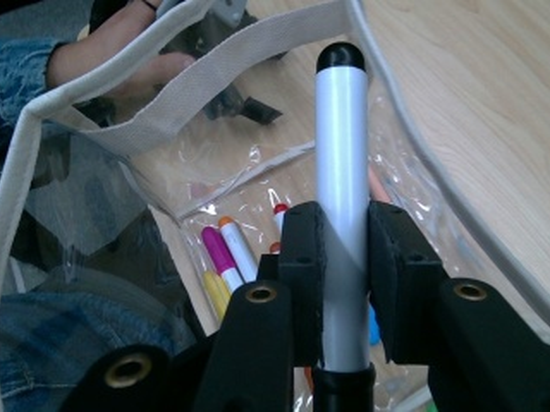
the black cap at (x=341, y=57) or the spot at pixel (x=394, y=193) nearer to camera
black cap at (x=341, y=57)
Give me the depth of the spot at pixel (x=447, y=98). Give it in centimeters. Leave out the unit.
36.9
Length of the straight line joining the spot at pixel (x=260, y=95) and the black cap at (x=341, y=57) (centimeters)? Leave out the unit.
30.3
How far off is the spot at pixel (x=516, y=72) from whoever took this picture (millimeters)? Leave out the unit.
366
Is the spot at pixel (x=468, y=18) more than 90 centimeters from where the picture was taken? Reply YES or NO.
NO
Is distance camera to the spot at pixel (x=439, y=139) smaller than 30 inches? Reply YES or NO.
YES
